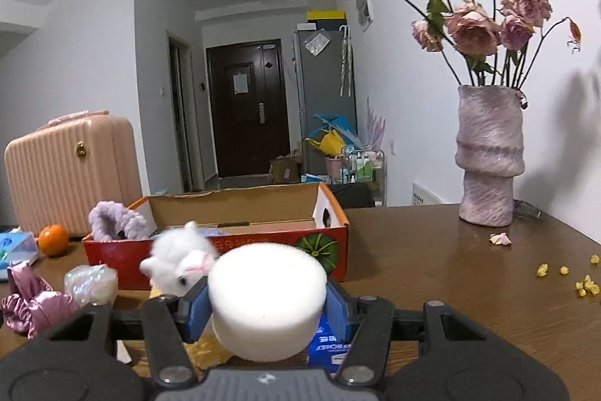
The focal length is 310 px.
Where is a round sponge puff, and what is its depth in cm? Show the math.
Location: (267, 299)
Edge pixels: (211, 302), (324, 302)
Size in pixels = 324 - 211 = 113 px
Real size ~ 4.4 cm
Depth = focal length * real size / size in pixels = 310 * 4.4 / 113 = 12.1 cm
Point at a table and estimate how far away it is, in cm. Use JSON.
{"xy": [455, 276], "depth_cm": 31.7}
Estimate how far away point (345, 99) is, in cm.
277.0
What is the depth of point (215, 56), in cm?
432.0
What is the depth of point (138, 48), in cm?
240.2
